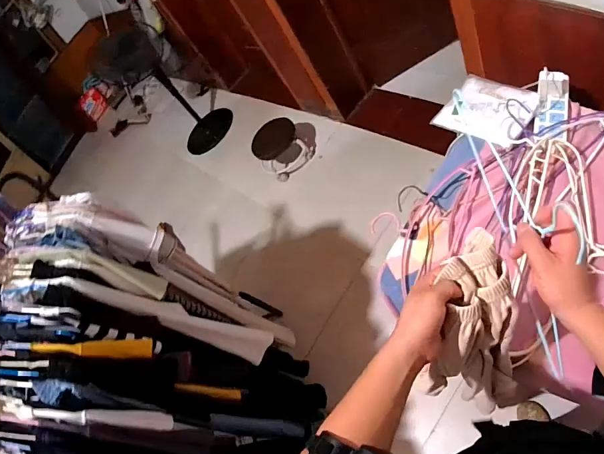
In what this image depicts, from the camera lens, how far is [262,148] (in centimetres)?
222.2

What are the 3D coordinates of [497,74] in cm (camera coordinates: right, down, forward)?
(56.3, -47.6, 107.4)

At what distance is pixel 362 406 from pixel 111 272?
662mm

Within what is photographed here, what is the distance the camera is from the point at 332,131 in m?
2.201

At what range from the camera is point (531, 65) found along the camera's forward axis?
0.956 metres

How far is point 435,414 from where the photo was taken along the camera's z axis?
49.79 inches

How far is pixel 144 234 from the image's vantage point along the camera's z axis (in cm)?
95.8

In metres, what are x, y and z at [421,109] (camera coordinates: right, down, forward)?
(0.637, -0.664, 2.147)

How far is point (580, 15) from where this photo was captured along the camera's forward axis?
2.310 feet

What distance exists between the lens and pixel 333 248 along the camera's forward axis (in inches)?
76.61

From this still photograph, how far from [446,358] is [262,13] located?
1.707m

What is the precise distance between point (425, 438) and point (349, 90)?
175.1 centimetres

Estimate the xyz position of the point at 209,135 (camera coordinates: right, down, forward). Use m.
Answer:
(-0.689, -0.639, 2.831)

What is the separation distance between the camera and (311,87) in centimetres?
201.9

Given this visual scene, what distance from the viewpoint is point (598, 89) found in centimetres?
84.5

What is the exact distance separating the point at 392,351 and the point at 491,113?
648mm
